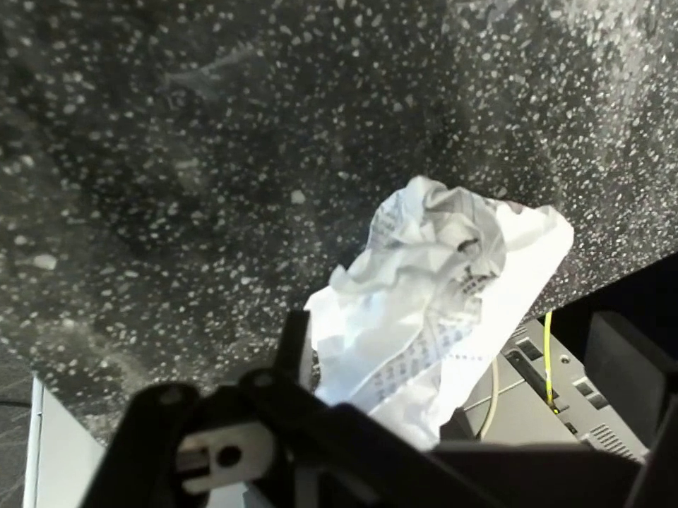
The crumpled tissue seen at (424, 289) or the point at (5, 93): which one is nearer the camera?

The point at (5, 93)

How far away from the viewer does the point at (619, 118) sit? No need to be exact. Don't use digits.

Twenty centimetres

Check: the point at (436, 246) nearer than 30 centimetres to camera?

Yes

